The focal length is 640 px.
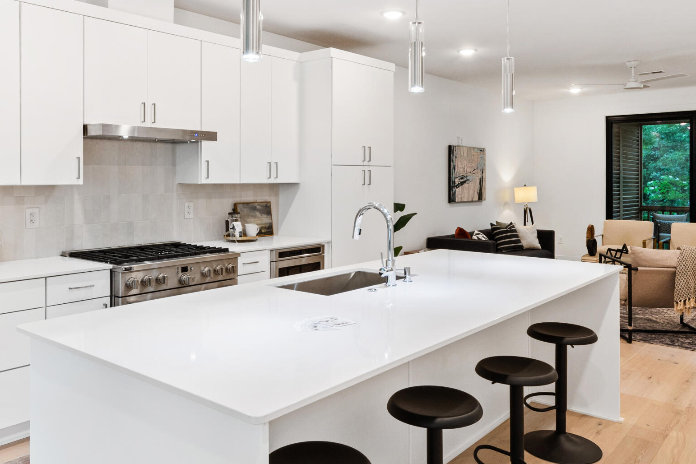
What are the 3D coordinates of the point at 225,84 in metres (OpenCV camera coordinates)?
(-0.84, -1.02, 4.24)

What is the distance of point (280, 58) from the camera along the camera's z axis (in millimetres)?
4660

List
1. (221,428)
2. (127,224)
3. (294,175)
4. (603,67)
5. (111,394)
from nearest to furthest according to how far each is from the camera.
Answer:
(221,428)
(111,394)
(127,224)
(294,175)
(603,67)

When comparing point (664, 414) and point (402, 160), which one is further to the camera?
point (402, 160)

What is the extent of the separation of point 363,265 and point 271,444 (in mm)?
1340

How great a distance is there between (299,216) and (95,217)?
5.16 ft

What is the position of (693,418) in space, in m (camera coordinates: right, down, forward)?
(1.87, 1.00, 3.62)

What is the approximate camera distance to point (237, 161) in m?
4.40

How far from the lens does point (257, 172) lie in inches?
179

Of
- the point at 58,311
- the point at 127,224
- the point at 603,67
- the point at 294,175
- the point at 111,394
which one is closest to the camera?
the point at 111,394

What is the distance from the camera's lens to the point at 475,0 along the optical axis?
416 cm

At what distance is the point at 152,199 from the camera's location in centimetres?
424

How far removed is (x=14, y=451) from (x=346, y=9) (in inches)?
130

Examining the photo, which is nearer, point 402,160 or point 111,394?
point 111,394

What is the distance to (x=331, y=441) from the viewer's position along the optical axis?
2.26m

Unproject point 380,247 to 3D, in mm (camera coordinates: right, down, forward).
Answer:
(260, 106, 5235)

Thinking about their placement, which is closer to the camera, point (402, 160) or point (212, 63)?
point (212, 63)

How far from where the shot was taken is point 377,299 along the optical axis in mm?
2561

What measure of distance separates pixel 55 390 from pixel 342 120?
3327 millimetres

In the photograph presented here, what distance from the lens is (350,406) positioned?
2.41m

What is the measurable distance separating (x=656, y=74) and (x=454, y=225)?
9.47 ft

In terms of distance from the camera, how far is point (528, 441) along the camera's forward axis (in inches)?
130

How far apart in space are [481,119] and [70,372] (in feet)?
23.4
